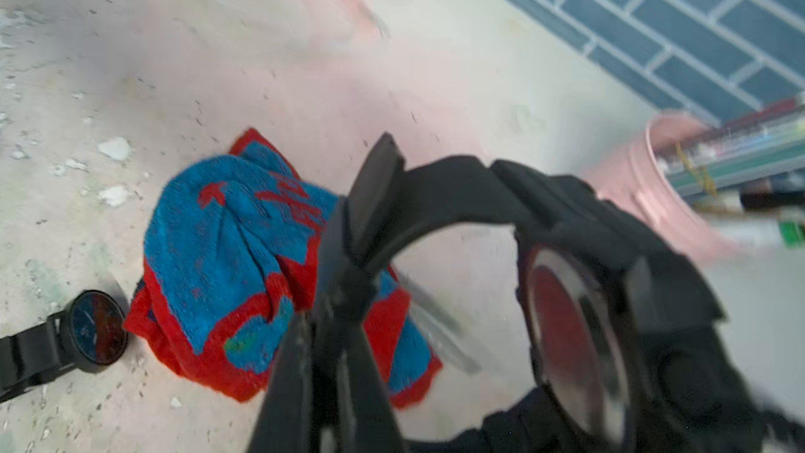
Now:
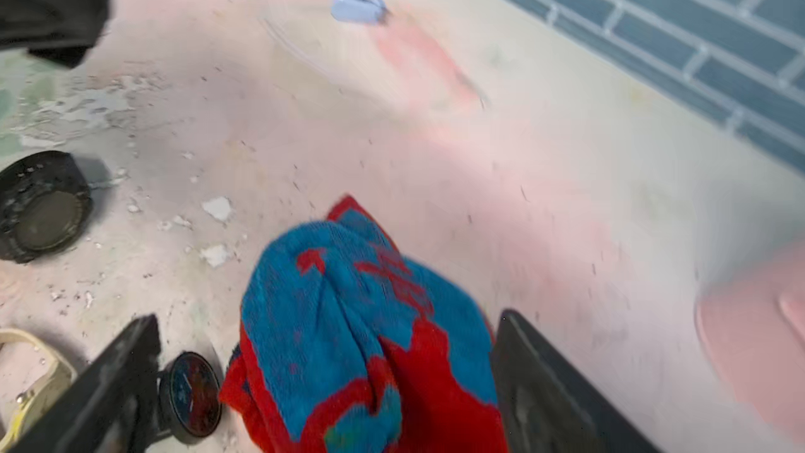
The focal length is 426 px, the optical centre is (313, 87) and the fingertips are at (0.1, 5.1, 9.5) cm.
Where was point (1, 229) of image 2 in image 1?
out of view
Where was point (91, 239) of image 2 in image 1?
out of view
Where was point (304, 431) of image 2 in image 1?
[206, 345]
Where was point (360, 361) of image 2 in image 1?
[259, 278]
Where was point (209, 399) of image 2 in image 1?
[115, 330]
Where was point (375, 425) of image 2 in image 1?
[269, 330]
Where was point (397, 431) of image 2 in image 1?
[287, 332]
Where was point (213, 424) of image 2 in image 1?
[120, 351]
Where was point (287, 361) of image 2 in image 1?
[190, 287]
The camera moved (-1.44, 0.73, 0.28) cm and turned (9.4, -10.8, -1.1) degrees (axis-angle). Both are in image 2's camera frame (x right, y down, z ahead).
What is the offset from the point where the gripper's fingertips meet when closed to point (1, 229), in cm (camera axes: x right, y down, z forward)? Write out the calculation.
In image 1: out of view, so can't triangulate
Depth ≈ 26.4 cm
Right of the camera ≈ -19.4 cm
Down from the camera ≈ 8.2 cm
Offset = (right, down, depth) − fingertips = (-19.4, 8.2, 26.4) − (0.1, 5.1, 9.5) = (-19.5, 3.1, 16.9) cm
Is that point where the fingertips would close? no
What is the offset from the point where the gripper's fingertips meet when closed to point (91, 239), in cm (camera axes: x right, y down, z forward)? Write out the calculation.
In image 1: out of view, so can't triangulate
Depth ≈ 30.4 cm
Right of the camera ≈ -15.9 cm
Down from the camera ≈ 10.1 cm
Offset = (right, down, depth) − fingertips = (-15.9, 10.1, 30.4) − (0.1, 5.1, 9.5) = (-16.0, 5.0, 20.9) cm
Is that point where the fingertips would close? no
